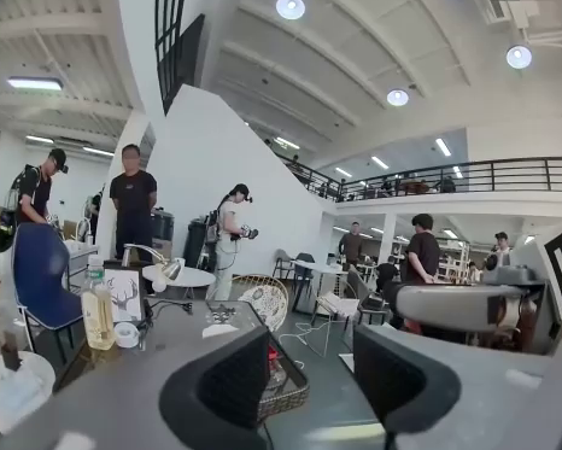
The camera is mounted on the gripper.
**Question:** Please determine how far apart the surface at [356, 112] and the surface at [370, 159] are. Answer in m. A rough figure will do.
**Answer:** About 1.7 m.

**Question:** From the camera's point of view, which is nearer: the surface at [370, 159] or the surface at [454, 180]?
**Answer:** The surface at [454, 180].

**Question:** Find the distance between the surface at [293, 253] and the surface at [437, 88]. Answer in m. A rough figure will do.
**Answer:** About 5.8 m.

**Question:** Depth to the surface at [437, 88], please. Answer in m. A rough figure will do.
**Answer:** About 3.1 m.

